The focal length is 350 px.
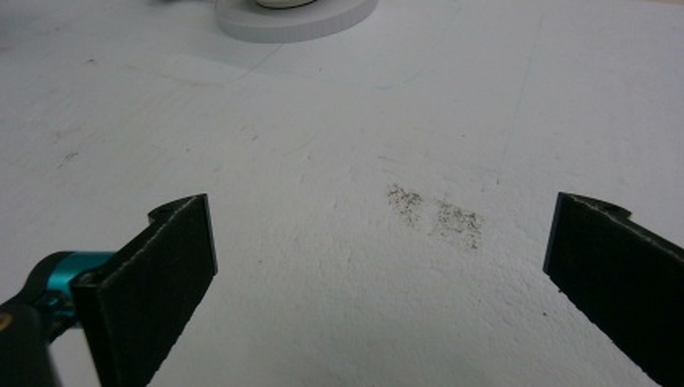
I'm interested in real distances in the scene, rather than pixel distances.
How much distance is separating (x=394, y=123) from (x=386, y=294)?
0.12 m

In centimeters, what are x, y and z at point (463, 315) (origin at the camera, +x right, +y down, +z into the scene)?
(5.0, 5.0, 14.3)

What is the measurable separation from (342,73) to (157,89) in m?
0.15

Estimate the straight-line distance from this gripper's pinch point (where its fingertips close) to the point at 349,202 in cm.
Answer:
7.5

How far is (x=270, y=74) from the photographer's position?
10.96 inches

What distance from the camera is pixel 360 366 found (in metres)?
0.13

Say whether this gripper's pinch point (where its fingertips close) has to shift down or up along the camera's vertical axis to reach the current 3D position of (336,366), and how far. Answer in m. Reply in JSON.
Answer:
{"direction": "down", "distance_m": 0.061}

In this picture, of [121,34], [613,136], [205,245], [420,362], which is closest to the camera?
[205,245]

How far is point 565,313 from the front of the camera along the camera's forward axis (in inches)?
5.48

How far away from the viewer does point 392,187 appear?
0.19m

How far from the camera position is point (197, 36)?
33.9 cm

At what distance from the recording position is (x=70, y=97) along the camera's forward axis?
0.29m

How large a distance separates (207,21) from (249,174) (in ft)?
0.79

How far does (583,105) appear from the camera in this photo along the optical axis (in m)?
0.22

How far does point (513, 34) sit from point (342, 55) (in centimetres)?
13.9

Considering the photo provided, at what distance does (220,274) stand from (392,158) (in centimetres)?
11.2

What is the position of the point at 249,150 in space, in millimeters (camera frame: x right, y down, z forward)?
(-58, -27, 221)

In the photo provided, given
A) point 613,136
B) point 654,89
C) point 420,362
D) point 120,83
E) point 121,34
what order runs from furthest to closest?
point 121,34 → point 120,83 → point 654,89 → point 613,136 → point 420,362

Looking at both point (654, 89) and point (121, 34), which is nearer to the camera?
point (654, 89)

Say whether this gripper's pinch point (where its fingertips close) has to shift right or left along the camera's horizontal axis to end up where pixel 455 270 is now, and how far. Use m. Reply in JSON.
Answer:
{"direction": "right", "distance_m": 0.042}

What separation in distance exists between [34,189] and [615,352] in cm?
31.2

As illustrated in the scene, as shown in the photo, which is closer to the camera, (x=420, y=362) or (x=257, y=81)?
(x=420, y=362)

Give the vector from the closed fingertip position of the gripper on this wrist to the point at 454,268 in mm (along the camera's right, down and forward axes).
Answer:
(41, 27, 44)

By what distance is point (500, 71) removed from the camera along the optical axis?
25.1 centimetres

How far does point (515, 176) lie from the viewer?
187mm

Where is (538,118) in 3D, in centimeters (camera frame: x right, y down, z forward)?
(12.1, -4.6, 21.5)

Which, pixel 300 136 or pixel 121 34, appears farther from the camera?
pixel 121 34
